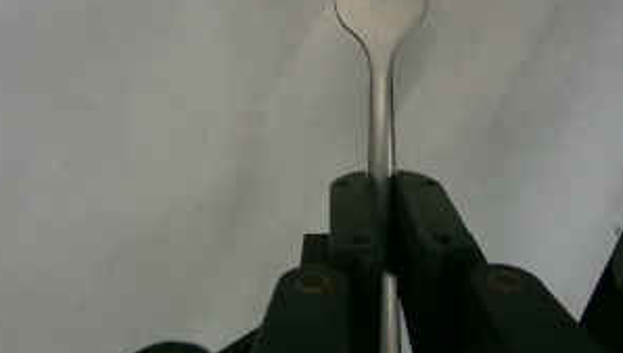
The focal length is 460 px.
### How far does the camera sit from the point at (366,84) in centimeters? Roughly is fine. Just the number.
15

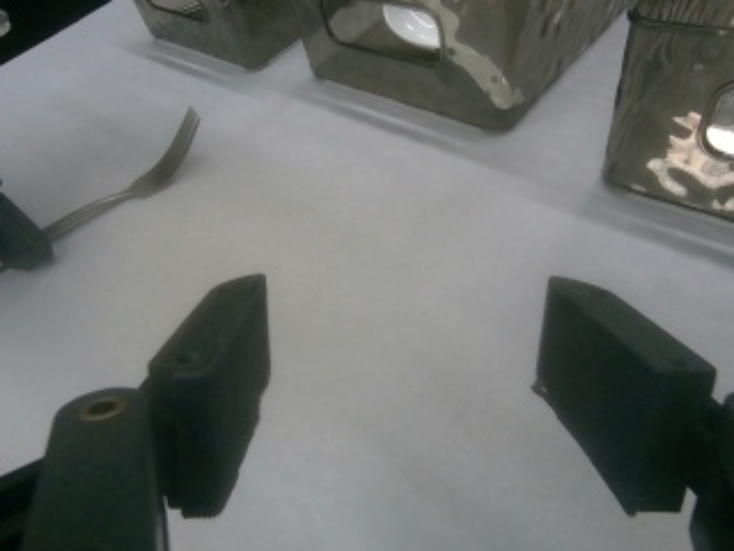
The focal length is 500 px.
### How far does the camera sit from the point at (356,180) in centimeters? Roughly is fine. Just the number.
27

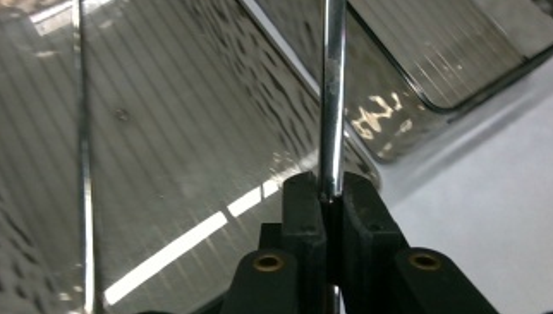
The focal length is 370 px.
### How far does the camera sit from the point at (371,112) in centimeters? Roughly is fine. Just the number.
21

